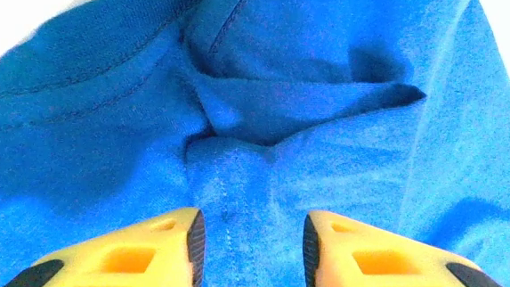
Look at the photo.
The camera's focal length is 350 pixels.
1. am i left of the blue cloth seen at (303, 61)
yes
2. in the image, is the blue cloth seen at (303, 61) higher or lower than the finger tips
higher
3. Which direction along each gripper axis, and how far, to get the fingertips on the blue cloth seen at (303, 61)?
right 0.6 inches, then up 1.3 inches, then forward 1.5 inches
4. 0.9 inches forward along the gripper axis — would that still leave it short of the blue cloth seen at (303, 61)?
yes
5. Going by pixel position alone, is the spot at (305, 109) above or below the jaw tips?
above
